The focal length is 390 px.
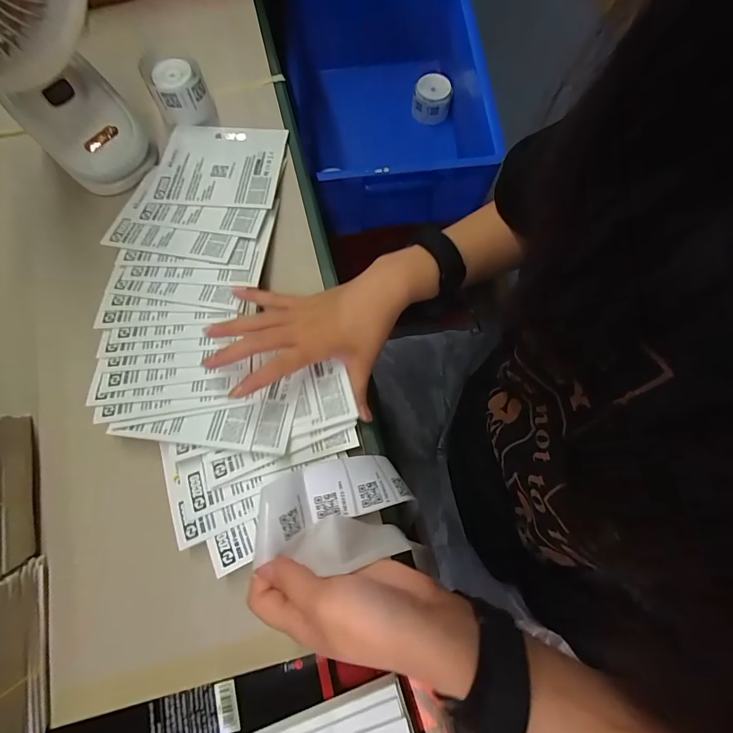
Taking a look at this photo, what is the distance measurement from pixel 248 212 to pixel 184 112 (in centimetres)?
14.8

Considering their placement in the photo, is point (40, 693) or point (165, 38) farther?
point (165, 38)

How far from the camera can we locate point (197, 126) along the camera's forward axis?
0.41m

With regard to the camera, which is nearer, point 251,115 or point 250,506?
point 250,506

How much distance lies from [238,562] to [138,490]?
0.19 meters

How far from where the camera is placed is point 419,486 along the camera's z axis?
0.46 meters

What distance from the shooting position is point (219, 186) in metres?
0.37

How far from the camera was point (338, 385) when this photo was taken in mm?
308

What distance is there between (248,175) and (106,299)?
175mm

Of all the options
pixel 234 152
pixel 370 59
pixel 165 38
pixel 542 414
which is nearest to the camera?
pixel 542 414

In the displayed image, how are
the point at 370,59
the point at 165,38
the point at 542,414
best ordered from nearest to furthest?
the point at 542,414
the point at 165,38
the point at 370,59

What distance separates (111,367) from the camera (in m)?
0.32

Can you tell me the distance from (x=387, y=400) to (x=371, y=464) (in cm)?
17.7

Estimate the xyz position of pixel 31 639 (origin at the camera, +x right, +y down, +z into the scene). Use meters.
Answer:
(-0.236, 0.192, 0.272)

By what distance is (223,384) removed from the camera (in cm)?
30.8

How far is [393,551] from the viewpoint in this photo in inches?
10.16

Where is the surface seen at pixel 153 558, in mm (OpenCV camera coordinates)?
(-207, 187, 378)

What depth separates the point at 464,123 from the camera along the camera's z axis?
0.76 metres

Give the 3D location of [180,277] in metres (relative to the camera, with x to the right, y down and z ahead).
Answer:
(-0.162, -0.078, 0.338)

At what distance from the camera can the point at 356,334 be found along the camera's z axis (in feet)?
0.99

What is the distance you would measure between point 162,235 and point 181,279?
0.05 metres

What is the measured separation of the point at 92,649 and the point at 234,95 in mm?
548
